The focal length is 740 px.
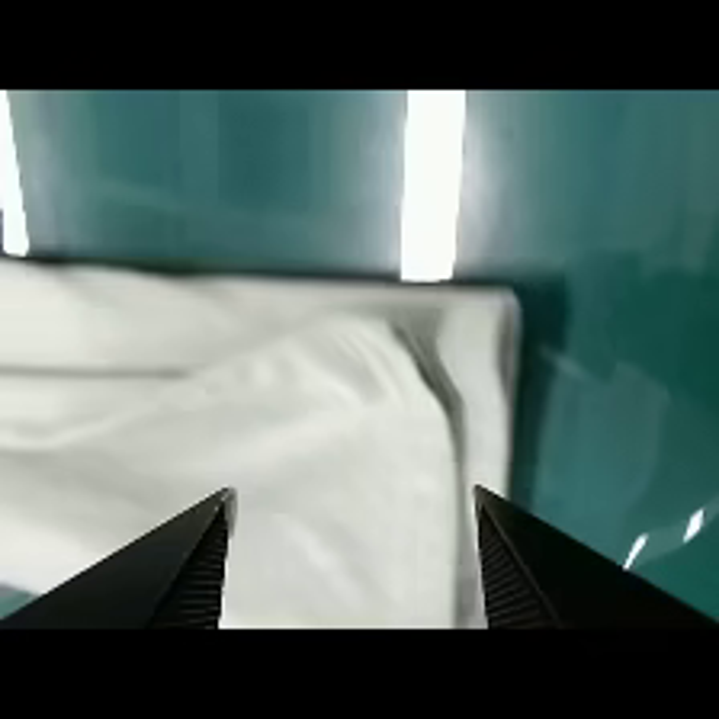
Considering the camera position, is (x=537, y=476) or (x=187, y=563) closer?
(x=187, y=563)

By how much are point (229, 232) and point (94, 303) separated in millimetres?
73

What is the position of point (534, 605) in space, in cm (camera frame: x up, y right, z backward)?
(-3.7, 3.9, -13.1)

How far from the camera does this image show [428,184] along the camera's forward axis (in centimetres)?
22.0

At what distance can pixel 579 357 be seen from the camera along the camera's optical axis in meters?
0.217

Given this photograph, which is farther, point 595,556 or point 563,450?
point 563,450

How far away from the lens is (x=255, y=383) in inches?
10.79

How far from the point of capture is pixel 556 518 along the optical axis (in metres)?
0.238

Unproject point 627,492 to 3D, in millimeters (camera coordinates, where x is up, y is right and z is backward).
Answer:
(-28, 96, -224)

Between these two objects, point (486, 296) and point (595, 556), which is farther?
point (486, 296)

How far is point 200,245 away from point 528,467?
138mm

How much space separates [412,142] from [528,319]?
6.3 cm

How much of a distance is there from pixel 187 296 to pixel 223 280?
1.7 centimetres

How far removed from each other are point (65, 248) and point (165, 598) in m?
0.213

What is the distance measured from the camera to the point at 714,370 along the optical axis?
0.661ft

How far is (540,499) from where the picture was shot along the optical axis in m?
0.239

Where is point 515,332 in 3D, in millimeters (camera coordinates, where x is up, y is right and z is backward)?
(20, 61, -222)

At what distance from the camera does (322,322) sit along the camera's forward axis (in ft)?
0.822

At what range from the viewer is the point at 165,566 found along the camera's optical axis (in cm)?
12.5

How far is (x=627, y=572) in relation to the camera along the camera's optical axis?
123mm

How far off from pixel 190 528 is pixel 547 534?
68 millimetres
